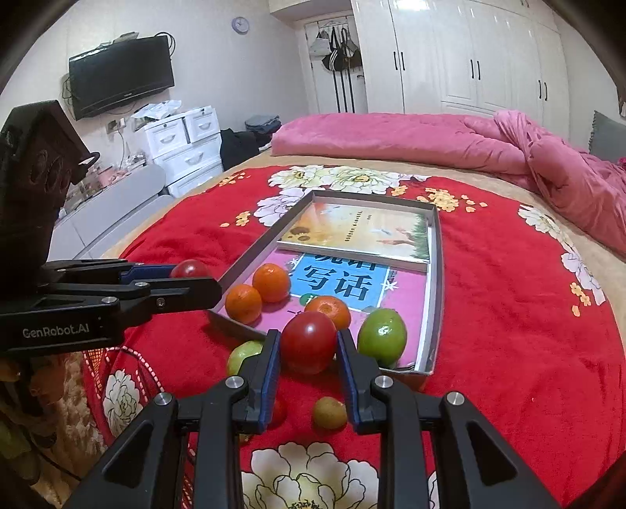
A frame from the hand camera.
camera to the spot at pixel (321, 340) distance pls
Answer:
That's 10.2 cm.
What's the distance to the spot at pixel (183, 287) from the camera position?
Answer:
I'd estimate 11.5 cm.
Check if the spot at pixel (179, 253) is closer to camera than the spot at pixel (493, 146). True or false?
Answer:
True.
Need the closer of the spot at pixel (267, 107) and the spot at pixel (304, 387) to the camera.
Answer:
The spot at pixel (304, 387) is in front.
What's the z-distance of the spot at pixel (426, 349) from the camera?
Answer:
I'd say 18.7 cm.
